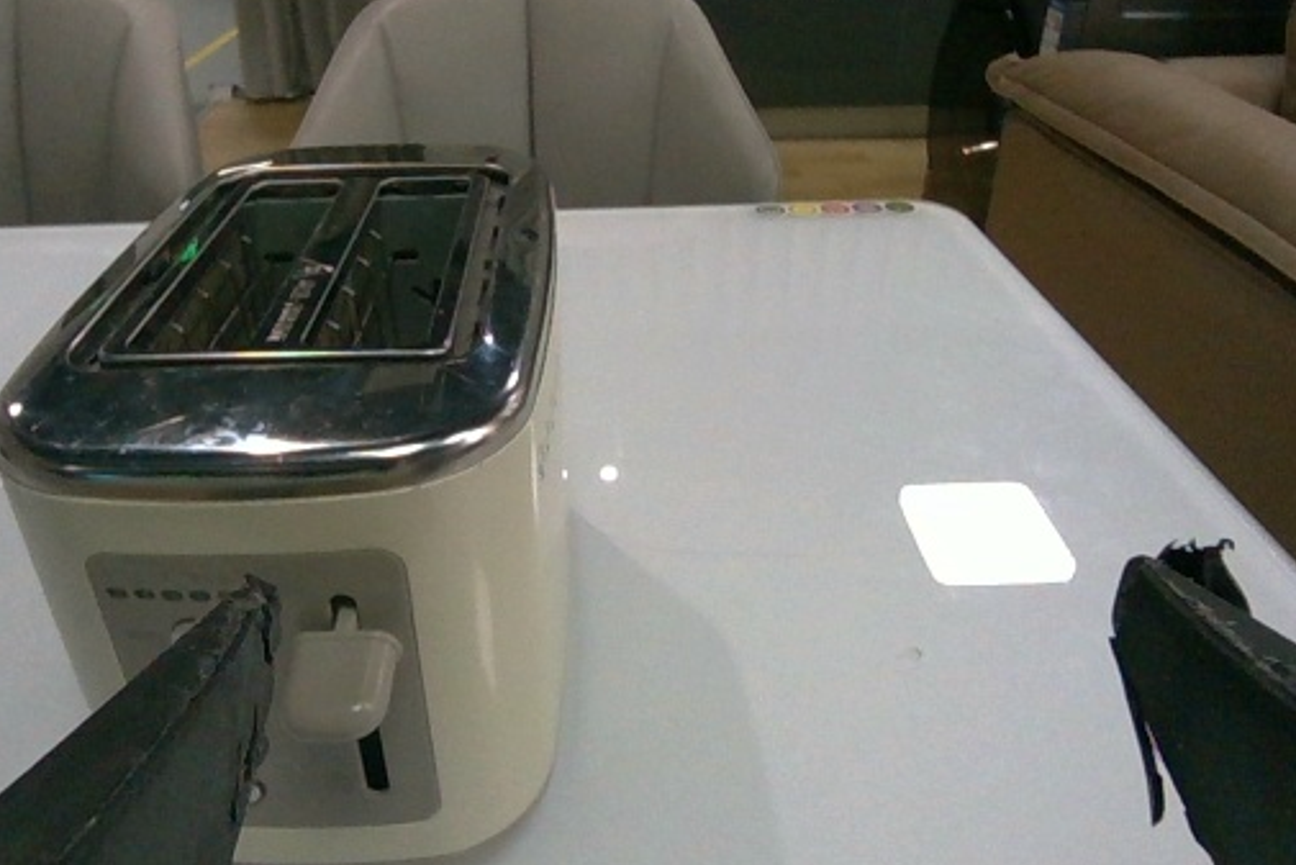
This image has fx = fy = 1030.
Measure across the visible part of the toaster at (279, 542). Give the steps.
Real size ≈ 27.2 cm
Endpoints: (267, 158), (290, 864)
Size in pixels = √((290 − 267)² + (864 − 158)²) = 706 px
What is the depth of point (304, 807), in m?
0.304
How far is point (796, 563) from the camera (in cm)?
49.2
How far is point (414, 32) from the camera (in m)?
1.010
